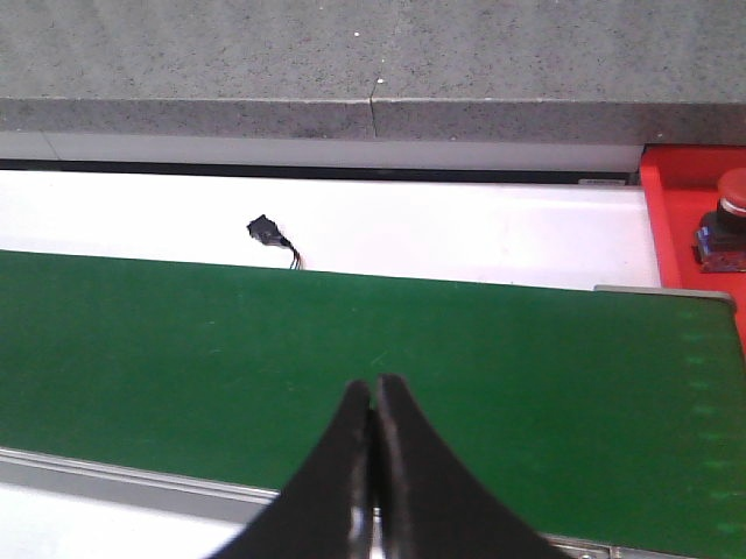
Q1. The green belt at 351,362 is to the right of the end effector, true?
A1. nope

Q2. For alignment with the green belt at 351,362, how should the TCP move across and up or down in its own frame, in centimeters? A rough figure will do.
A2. To line the gripper up with the green belt at 351,362 in its own frame, it should move 2 centimeters to the left and 10 centimeters down.

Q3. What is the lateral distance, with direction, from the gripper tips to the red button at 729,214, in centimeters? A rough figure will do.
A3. With respect to the gripper tips, the lateral displacement of the red button at 729,214 is 24 centimeters to the right.

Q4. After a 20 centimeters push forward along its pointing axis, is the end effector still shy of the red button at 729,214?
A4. yep

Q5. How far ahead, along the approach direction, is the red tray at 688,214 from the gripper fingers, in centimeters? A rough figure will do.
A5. Ignoring sideways offset, the red tray at 688,214 is ahead of the fingertips along the gripper's axis by 36 centimeters.

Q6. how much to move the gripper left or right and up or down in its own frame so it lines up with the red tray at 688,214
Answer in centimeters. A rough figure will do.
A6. The alignment correction needed for the red tray at 688,214 in gripper coordinates is 25 centimeters to the right and 6 centimeters down.

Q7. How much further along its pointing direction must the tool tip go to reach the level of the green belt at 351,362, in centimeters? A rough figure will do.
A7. For the fingertips to be even with the green belt at 351,362, the arm must advance 20 centimeters.

